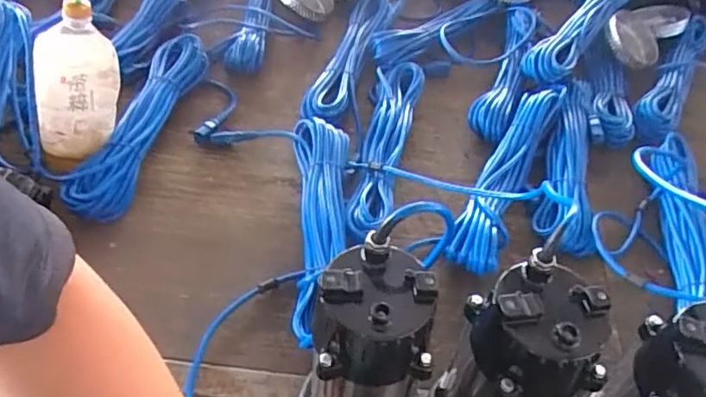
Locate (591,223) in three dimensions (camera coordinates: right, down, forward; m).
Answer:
(0.313, 0.032, 0.761)

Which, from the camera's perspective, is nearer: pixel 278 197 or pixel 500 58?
pixel 278 197

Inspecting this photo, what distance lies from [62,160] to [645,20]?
100.7cm

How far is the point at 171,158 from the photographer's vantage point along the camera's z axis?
80.5cm

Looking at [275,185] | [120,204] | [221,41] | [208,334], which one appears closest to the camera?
[208,334]

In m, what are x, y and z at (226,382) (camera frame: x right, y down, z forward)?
(-0.132, 0.193, 0.606)

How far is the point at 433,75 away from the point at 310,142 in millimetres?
282

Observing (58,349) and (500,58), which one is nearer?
(58,349)

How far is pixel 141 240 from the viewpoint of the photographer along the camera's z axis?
2.375 feet

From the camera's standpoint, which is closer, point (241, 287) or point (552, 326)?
point (552, 326)

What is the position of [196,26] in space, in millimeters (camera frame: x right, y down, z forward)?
(-251, -276, 927)

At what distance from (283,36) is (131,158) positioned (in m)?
0.351

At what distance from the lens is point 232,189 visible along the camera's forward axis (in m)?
0.786

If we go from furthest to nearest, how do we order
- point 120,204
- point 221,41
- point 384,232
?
point 221,41
point 120,204
point 384,232

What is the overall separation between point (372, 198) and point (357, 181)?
0.036 m

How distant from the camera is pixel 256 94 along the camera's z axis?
0.910 meters

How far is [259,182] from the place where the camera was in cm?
79.7

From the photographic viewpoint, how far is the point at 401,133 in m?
0.812

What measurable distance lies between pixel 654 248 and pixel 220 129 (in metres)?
0.611

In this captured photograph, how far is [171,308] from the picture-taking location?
65.9 centimetres

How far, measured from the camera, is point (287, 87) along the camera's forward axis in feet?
2.902

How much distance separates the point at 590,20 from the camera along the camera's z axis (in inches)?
37.06

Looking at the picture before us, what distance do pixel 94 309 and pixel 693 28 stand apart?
1047 mm
